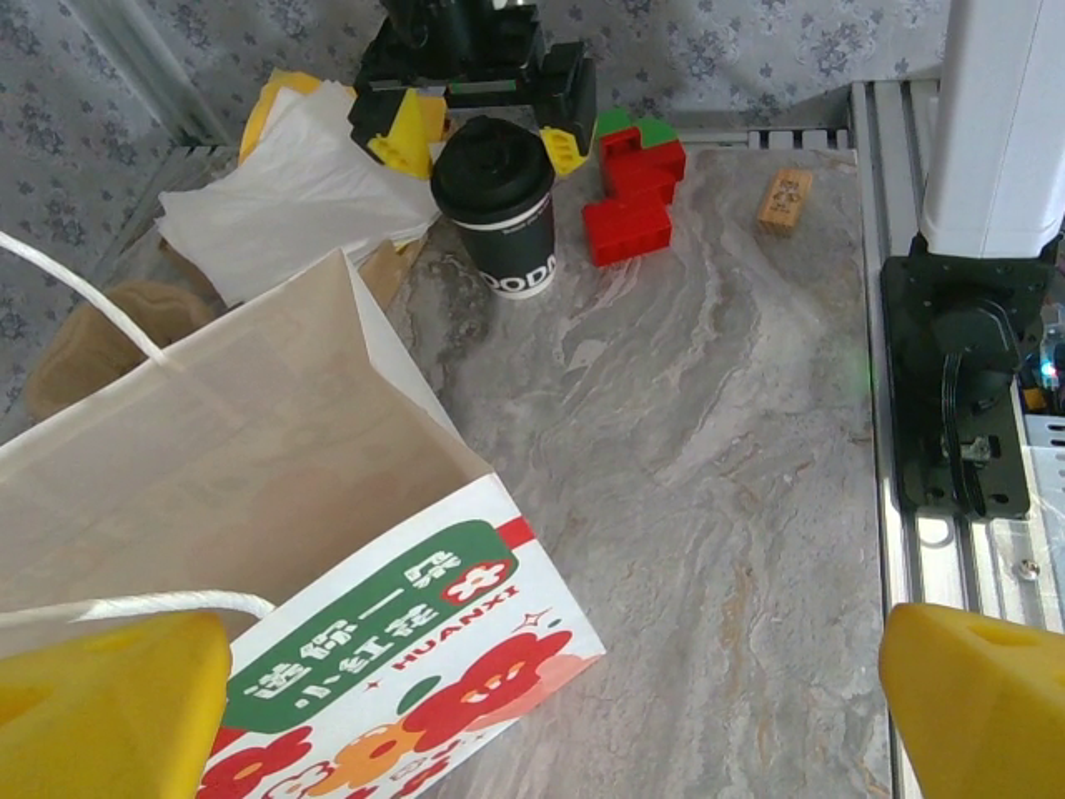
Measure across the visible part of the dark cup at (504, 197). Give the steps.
Real span ≈ 12.9 cm
Edges: (461, 127), (552, 275)
Apparent span = sqrt((552 - 461)^2 + (275 - 127)^2) = 174 px
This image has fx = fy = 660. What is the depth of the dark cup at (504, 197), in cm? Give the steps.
Depth = focal length * real span / apparent span = 660 * 12.9 / 174 = 48.9 cm
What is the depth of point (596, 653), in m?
0.374
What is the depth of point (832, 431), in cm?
43.8
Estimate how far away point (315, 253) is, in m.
0.526
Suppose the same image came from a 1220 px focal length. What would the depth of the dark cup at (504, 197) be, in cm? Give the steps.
Depth = focal length * real span / apparent span = 1220 * 12.9 / 174 = 90.4 cm
